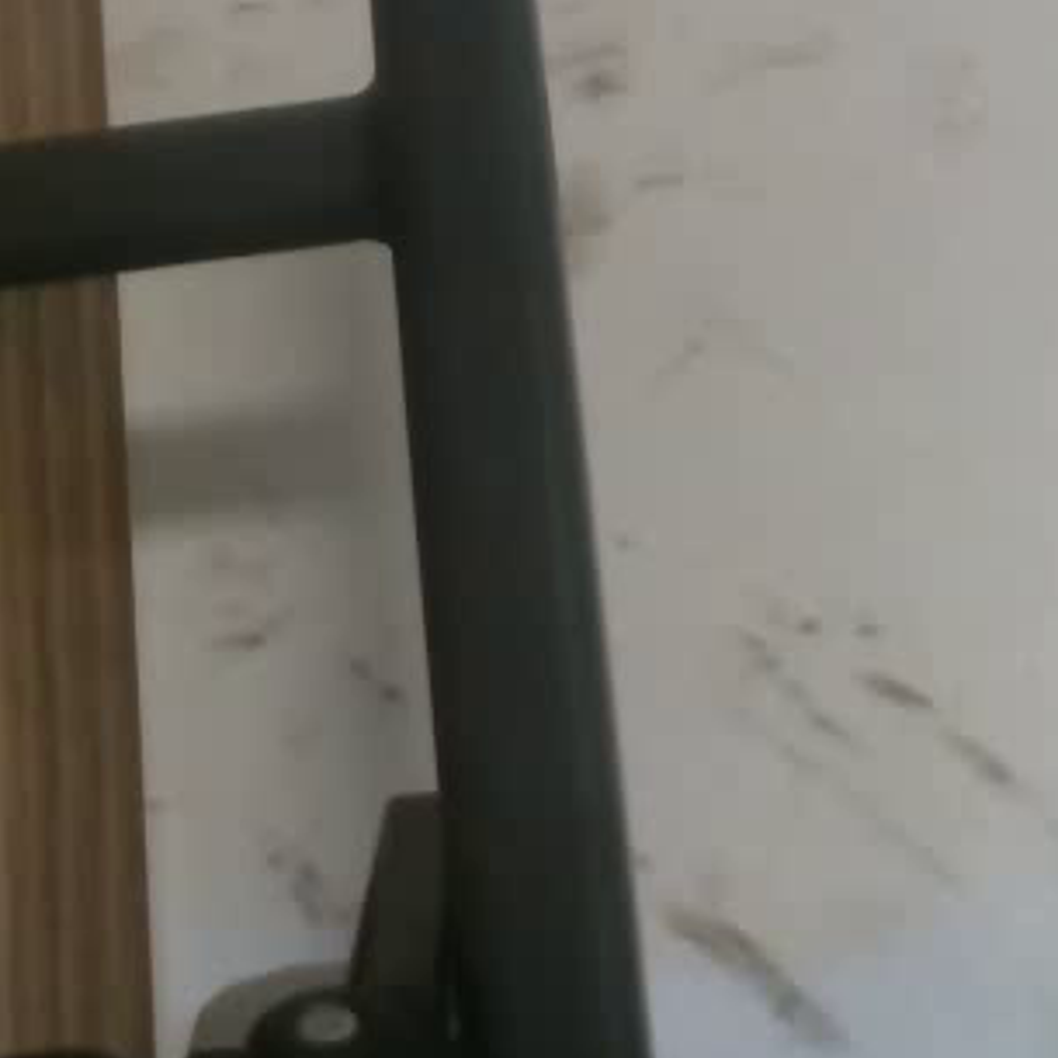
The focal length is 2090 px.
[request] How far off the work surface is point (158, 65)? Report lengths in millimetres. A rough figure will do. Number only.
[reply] 0
